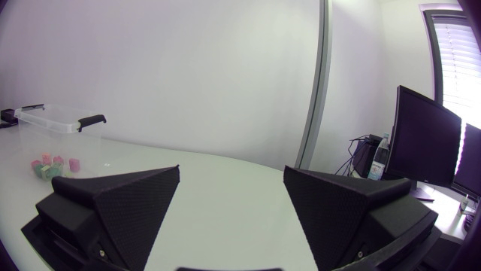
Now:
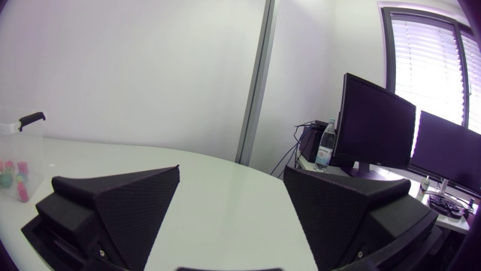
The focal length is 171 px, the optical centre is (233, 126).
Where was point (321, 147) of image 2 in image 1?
[374, 162]
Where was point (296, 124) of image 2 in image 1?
[351, 138]
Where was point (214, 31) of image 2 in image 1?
[273, 42]
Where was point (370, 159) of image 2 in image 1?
[418, 176]
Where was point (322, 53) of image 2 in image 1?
[374, 63]
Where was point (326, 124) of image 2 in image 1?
[380, 139]
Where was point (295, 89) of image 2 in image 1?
[351, 100]
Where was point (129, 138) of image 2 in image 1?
[189, 142]
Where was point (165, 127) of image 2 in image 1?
[226, 134]
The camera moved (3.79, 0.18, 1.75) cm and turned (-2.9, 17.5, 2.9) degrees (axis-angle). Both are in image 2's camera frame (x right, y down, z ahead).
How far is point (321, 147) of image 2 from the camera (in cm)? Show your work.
In image 1: (374, 162)
Lens distortion: too large to triangulate
Depth ≈ 79.9 cm
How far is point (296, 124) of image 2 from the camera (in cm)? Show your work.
In image 1: (351, 138)
Lens distortion: too large to triangulate
Depth ≈ 138.3 cm
